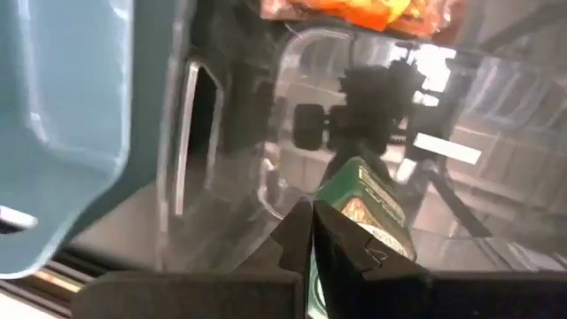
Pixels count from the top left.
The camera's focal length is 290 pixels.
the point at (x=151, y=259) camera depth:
276 millimetres
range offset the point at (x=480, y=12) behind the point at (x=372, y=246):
98 millimetres
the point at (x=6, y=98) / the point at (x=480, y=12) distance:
362 millimetres
